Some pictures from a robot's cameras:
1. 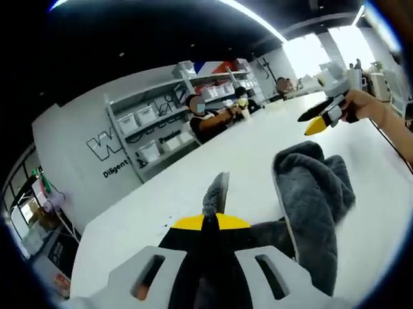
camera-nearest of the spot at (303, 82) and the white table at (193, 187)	white table at (193, 187)
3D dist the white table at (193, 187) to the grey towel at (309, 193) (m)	0.38
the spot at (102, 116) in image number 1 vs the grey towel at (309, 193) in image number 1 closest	grey towel at (309, 193) in image number 1
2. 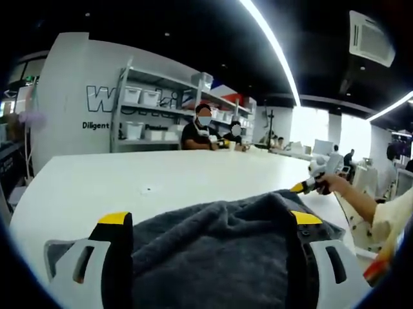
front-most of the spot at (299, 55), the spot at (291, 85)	spot at (299, 55)
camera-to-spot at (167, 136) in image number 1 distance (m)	2.71
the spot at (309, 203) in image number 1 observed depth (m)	0.13
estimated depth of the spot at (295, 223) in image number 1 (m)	0.13
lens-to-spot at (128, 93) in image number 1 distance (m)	2.20
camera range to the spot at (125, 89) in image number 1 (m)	2.16
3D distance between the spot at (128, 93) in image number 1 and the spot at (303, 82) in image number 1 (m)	3.93
